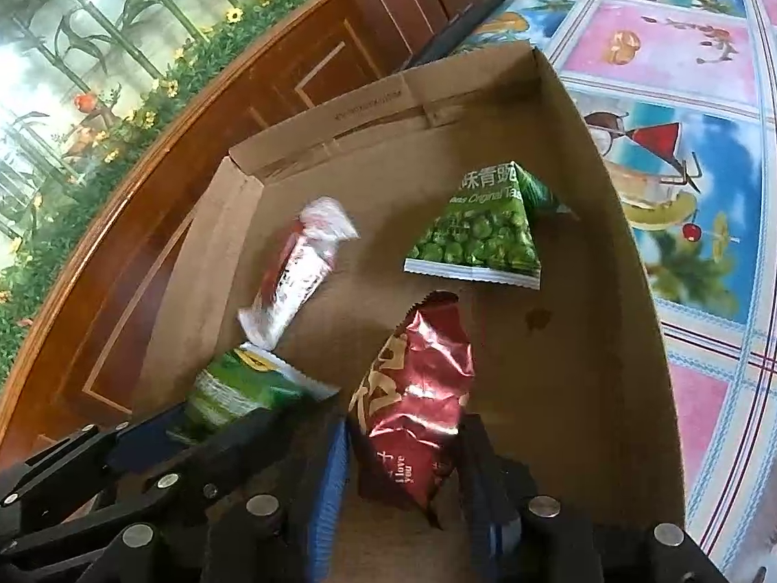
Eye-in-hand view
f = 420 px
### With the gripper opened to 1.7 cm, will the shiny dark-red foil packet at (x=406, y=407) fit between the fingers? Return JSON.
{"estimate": false}

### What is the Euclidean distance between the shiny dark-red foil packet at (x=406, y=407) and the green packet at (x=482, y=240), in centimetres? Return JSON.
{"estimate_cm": 6.4}

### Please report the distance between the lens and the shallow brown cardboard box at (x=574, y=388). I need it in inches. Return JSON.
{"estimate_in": 4.9}

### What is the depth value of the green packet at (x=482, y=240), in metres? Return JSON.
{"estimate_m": 0.140}

